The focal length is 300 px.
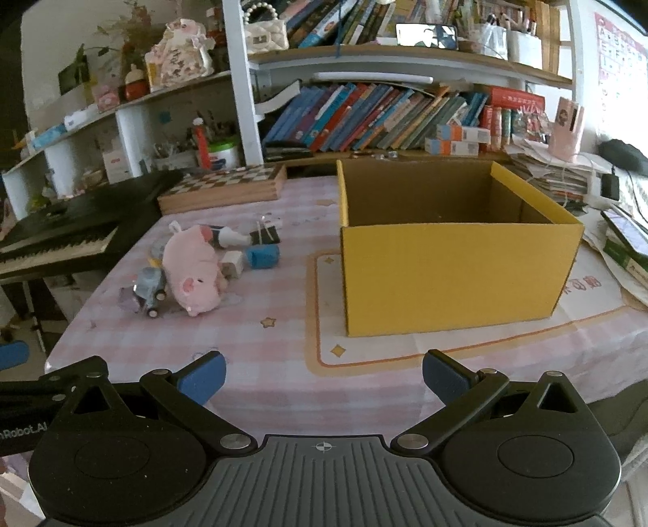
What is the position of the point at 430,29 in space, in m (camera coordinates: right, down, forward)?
(0.257, -0.614, 0.516)

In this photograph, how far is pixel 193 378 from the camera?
3.73 inches

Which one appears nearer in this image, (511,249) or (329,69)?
(511,249)

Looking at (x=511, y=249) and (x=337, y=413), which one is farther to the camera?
(x=337, y=413)

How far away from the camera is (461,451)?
0.049 m

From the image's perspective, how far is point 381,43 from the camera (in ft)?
1.793

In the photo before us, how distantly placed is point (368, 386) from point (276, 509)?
0.218 metres

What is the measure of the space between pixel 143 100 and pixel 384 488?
1031 millimetres

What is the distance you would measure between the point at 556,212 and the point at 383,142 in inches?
23.48

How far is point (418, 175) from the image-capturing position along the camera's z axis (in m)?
0.395

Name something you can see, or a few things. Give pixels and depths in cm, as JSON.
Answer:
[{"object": "small white block", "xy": [233, 262], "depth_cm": 37.5}, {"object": "open yellow cardboard box", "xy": [454, 268], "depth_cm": 23.6}, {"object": "paper mat", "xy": [405, 353], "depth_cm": 26.7}]

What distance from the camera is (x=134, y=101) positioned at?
2.045 ft

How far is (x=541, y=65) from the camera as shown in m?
0.504

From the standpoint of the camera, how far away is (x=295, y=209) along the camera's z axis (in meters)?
0.556

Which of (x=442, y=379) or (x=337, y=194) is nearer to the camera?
(x=442, y=379)

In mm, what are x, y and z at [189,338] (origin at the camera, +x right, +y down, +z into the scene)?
(-148, 63, 301)

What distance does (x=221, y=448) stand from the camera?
0.052m

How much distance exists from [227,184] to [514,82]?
104.0 cm
